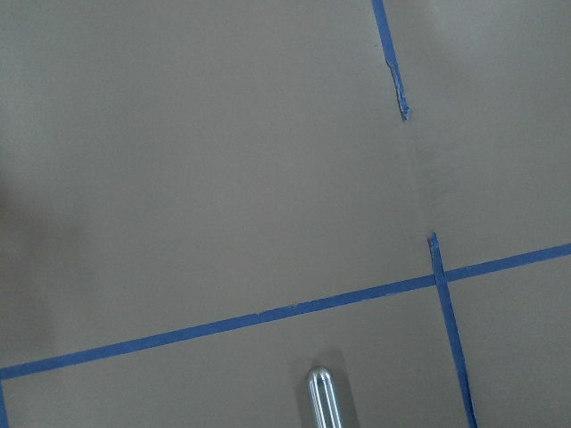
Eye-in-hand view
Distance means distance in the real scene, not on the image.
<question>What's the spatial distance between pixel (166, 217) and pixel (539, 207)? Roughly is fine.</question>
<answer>13 inches</answer>
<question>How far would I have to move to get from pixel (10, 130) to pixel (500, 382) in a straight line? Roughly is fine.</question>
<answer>19 inches</answer>
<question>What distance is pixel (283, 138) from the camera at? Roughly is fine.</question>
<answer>15 inches</answer>
